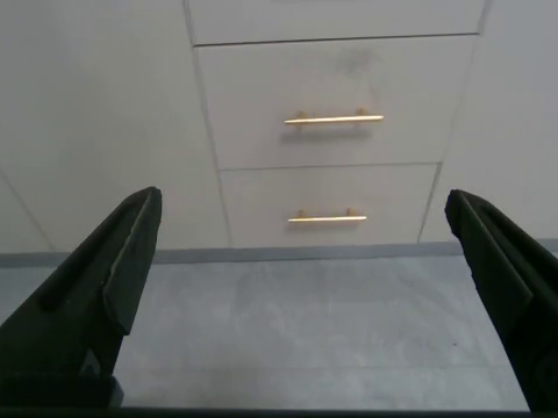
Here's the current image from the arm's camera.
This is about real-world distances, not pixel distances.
* **distance point 469,364 to point 231,102:** 635 mm
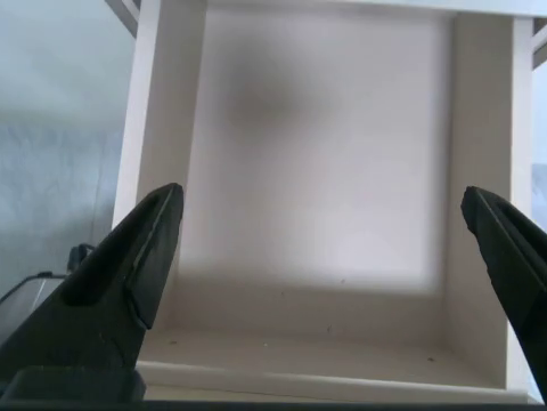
* **distance point 181,59 to point 66,222:** 587 mm
